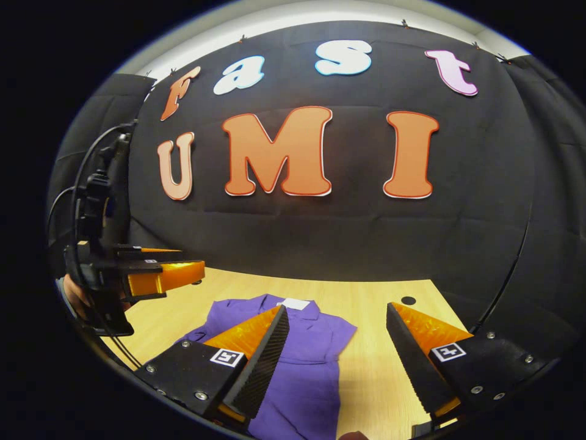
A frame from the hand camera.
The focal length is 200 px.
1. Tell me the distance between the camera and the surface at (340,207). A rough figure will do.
575 millimetres
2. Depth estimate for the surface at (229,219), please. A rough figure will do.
692 millimetres
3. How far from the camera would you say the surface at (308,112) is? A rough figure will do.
481 millimetres
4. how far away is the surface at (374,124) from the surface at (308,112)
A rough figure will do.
189 millimetres
